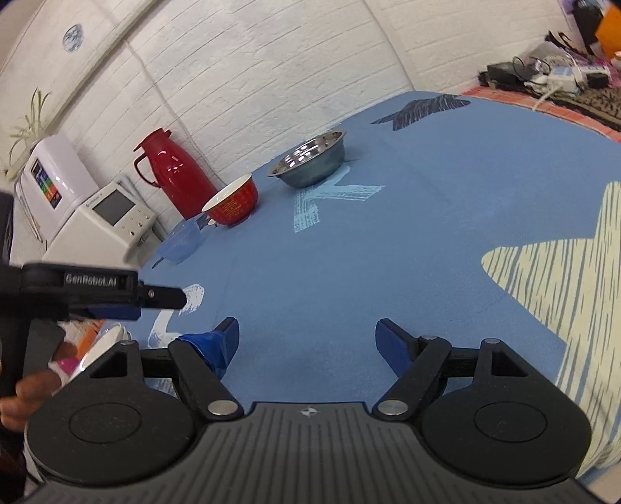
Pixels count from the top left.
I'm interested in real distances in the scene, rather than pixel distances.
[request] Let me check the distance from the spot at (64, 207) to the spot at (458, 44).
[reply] About 136.5 cm apart.
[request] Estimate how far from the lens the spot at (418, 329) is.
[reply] I'd estimate 15.1 cm.
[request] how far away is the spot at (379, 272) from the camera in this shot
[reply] Depth: 20.7 cm.
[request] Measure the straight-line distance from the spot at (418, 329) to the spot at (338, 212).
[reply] 19.3 cm
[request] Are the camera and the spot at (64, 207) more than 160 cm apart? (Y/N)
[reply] N
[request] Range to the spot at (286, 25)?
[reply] Approximately 64.2 cm.
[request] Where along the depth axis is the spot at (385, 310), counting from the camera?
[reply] About 17.6 cm.
